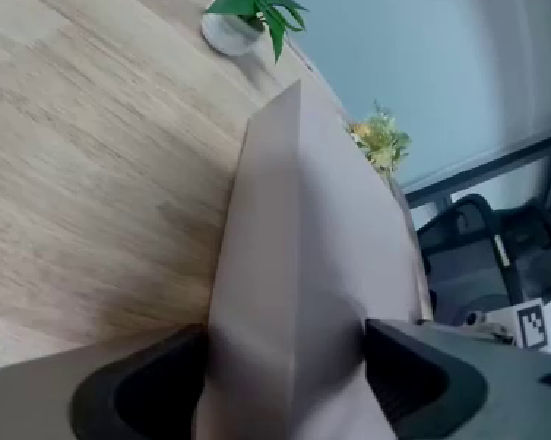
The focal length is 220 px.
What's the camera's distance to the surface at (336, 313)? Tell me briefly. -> Measured from the camera, the surface at (336, 313) is 0.081 metres away.
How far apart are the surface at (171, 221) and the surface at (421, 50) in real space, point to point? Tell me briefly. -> Taking depth into account, the surface at (171, 221) and the surface at (421, 50) are 0.951 metres apart.
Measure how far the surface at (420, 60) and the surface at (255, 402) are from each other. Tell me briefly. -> The 3D distance between the surface at (420, 60) and the surface at (255, 402) comes to 0.994 metres.
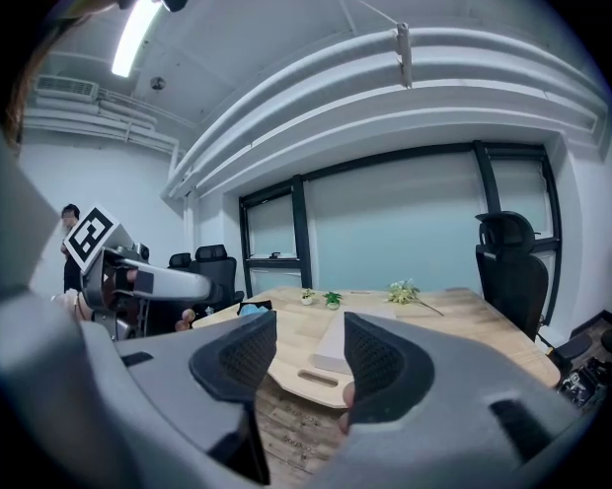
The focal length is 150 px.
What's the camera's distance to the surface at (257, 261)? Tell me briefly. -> Measured from the camera, the surface at (257, 261) is 1.775 metres away.
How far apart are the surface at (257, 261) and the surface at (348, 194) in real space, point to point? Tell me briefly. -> Taking depth into account, the surface at (257, 261) and the surface at (348, 194) are 1.292 metres apart.
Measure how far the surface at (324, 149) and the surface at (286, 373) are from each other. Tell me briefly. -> The 3D distance between the surface at (324, 149) and the surface at (286, 373) comes to 1.270 metres.
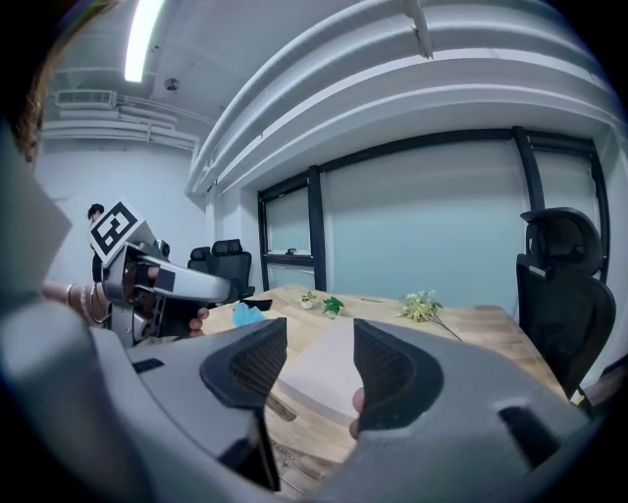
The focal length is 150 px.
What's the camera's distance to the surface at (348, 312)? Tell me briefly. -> Measured from the camera, the surface at (348, 312) is 0.653 metres away.
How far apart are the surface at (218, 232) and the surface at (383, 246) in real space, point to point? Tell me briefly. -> Taking depth into account, the surface at (218, 232) and the surface at (383, 246) are 2.219 metres apart.
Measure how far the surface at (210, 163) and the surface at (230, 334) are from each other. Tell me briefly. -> The 3D distance between the surface at (210, 163) and the surface at (230, 334) comes to 2.605 metres.
